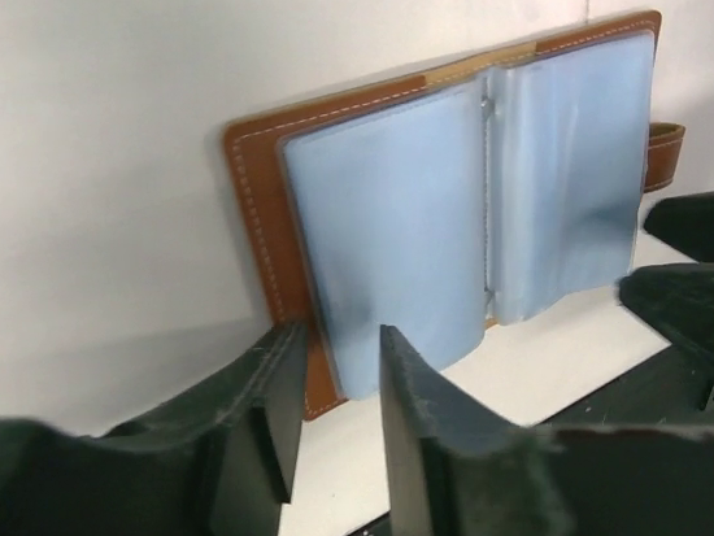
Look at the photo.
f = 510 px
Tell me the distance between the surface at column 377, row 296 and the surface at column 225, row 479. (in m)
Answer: approx. 0.101 m
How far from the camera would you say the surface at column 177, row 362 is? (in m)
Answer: approx. 0.144 m
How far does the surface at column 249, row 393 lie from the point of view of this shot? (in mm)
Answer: approx. 89 mm
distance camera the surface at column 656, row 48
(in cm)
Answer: approx. 18.1 cm
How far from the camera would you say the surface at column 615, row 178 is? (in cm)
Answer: approx. 18.7 cm
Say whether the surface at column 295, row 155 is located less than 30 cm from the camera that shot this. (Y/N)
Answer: Y
